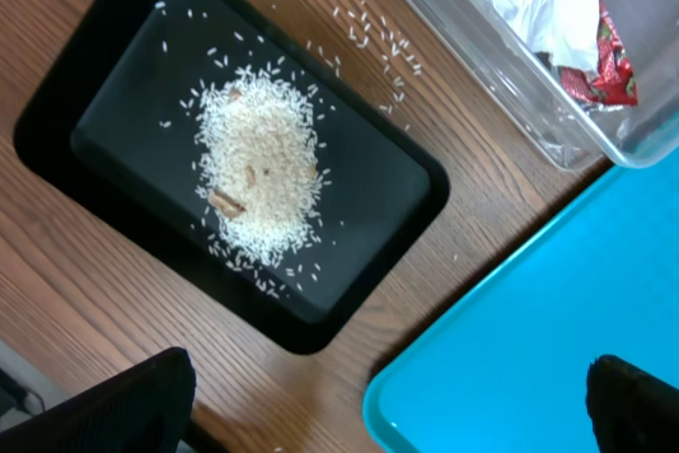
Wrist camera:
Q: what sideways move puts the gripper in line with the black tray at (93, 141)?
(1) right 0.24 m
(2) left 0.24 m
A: 2
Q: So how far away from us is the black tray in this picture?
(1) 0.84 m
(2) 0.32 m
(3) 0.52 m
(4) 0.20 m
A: 2
